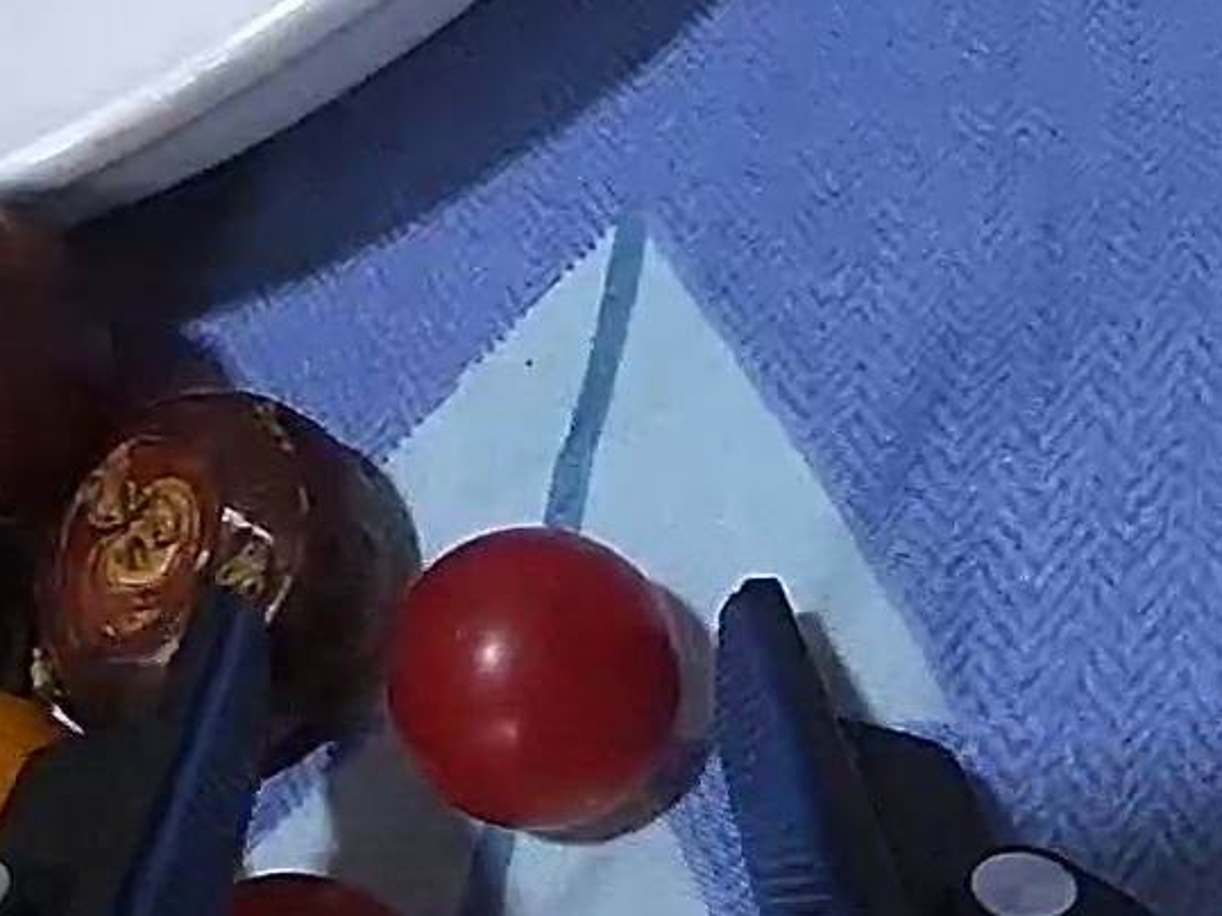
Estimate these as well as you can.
What's the distance from my viewpoint to the red cherry tomato @ (536, 706)?
Answer: Depth: 4.4 in.
Before I pick it up, is the red cherry tomato @ (536, 706) wider than 2 in?
Answer: no
